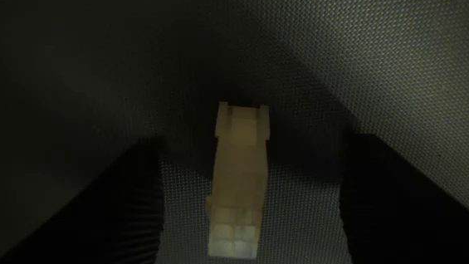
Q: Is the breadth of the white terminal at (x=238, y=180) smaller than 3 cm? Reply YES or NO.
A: YES
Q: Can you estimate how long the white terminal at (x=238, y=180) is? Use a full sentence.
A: Based on the photo, the length of the white terminal at (x=238, y=180) is estimated at 3.5 cm.
